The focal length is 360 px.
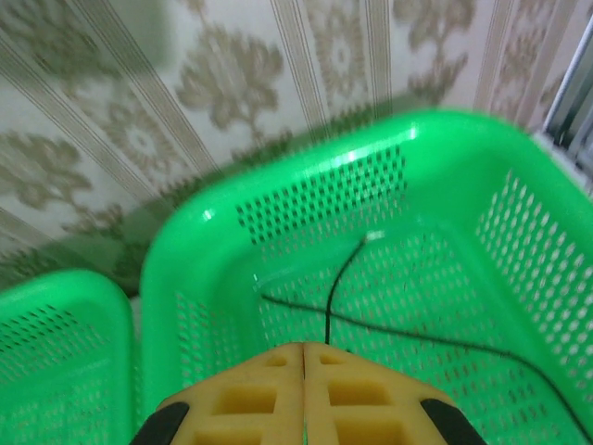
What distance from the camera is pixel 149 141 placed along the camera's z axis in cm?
23.7

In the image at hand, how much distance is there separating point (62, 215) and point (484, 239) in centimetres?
31.6

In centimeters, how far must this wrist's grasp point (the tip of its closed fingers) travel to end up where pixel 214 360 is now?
17.2

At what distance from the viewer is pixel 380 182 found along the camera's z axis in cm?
28.3

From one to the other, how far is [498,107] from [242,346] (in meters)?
0.298

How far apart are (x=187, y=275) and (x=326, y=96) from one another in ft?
0.518

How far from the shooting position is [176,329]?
0.226 meters

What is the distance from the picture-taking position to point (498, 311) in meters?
0.260

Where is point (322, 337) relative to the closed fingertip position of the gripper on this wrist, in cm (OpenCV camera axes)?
(1.7, 5.4, 18.7)

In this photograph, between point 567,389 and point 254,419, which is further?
point 567,389

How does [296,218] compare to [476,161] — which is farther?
[296,218]

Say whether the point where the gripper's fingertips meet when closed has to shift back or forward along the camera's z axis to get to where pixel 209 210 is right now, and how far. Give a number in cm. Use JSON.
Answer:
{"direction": "forward", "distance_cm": 16.2}

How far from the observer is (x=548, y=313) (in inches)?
9.05

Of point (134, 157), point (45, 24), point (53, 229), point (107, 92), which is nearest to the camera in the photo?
point (45, 24)

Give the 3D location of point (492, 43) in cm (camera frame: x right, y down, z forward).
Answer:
(14.1, -13.0, 26.0)

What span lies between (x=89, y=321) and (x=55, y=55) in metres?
0.191

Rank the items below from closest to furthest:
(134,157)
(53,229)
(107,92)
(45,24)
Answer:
(45,24)
(107,92)
(134,157)
(53,229)

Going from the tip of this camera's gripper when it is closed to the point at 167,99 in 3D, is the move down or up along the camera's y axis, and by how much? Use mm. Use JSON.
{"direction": "up", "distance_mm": 110}

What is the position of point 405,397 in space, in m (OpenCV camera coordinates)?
(0.019, 0.031, 0.064)

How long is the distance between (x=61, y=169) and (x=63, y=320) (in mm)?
121

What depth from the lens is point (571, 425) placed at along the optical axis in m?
0.218

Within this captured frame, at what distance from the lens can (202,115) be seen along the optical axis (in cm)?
23.4

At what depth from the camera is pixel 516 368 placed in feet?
0.788

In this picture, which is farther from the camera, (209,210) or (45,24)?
(209,210)

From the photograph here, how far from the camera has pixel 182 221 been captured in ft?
0.829

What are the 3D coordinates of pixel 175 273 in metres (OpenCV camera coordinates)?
(-0.084, 0.034, 0.244)

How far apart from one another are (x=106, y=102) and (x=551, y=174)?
10.30 inches
